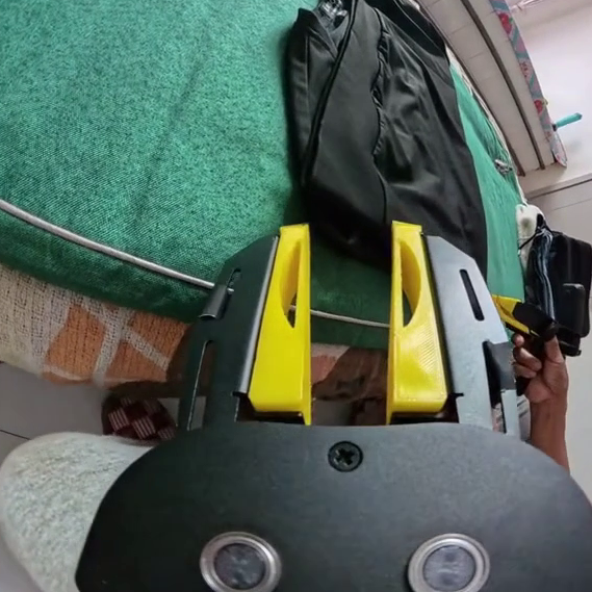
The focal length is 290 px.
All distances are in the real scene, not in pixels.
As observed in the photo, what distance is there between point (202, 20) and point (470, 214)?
1.445 ft

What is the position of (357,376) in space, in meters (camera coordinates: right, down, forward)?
(0.053, 0.073, 0.260)

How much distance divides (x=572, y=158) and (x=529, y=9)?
199.4cm

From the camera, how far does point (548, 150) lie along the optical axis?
5.697ft

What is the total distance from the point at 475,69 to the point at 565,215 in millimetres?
1647

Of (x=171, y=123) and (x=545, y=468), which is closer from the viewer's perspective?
(x=545, y=468)

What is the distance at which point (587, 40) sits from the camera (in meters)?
1.212

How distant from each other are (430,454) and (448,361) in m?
0.029

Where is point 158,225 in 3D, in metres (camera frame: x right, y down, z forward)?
(-0.072, -0.033, 0.143)

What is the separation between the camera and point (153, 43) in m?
0.137

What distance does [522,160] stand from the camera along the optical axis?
1.975 meters

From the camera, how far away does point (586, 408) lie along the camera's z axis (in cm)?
157.0

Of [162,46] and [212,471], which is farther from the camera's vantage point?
[162,46]

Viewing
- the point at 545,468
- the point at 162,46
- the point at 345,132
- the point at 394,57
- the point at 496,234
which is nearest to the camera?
the point at 545,468

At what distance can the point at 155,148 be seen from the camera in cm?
14.3

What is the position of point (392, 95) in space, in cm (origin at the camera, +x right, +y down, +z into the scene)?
(13.0, -28.3, 33.5)

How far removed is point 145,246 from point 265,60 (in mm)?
184

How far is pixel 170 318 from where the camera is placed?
0.534 ft

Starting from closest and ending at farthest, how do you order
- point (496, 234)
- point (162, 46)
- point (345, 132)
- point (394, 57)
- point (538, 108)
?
point (162, 46) → point (345, 132) → point (394, 57) → point (496, 234) → point (538, 108)

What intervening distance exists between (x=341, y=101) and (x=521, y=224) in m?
0.936

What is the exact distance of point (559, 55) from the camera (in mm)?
1539

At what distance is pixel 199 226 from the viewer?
15.7 centimetres

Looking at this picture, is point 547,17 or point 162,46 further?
point 547,17
